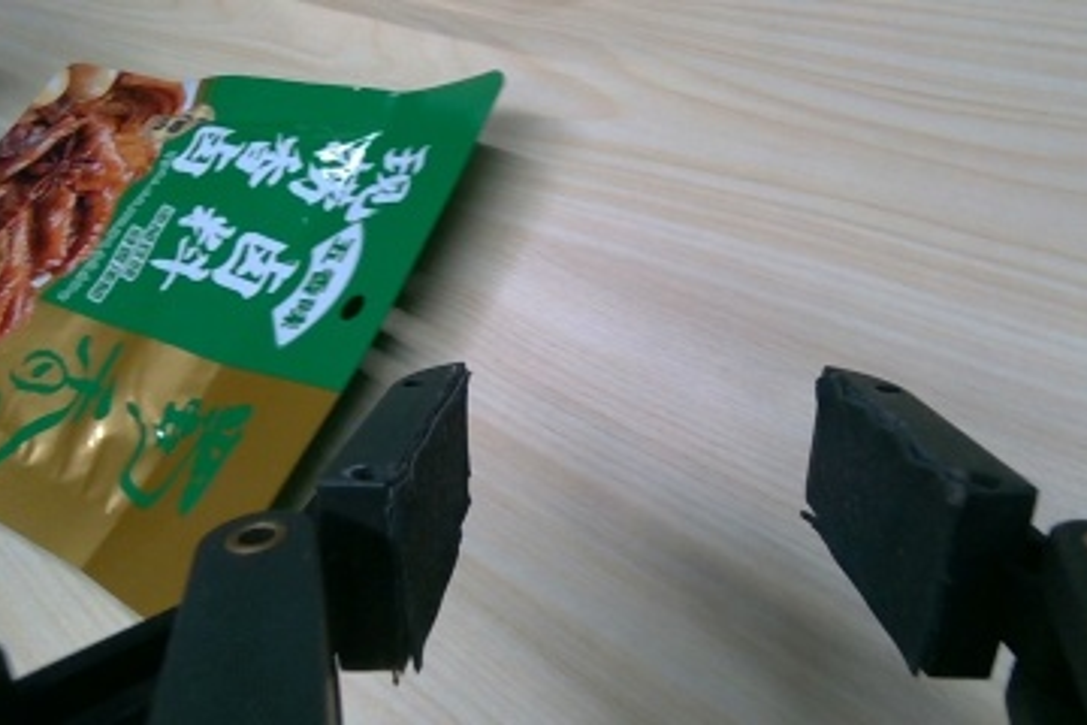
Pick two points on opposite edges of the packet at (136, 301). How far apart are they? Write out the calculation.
Real size ≈ 16.1 cm
Edges: (0, 520), (274, 82)
Size in pixels = √((274 − 0)² + (520 − 82)²) = 517 px
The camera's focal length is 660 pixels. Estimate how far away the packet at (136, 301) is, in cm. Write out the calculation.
Distance from the camera = focal length × real size ÷ size in pixels = 660 × 16.1 ÷ 517 = 20.6 cm
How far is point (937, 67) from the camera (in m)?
0.182
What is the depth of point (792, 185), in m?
0.174
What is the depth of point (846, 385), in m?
0.091
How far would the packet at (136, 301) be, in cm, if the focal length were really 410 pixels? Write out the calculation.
Distance from the camera = focal length × real size ÷ size in pixels = 410 × 16.1 ÷ 517 = 12.8 cm
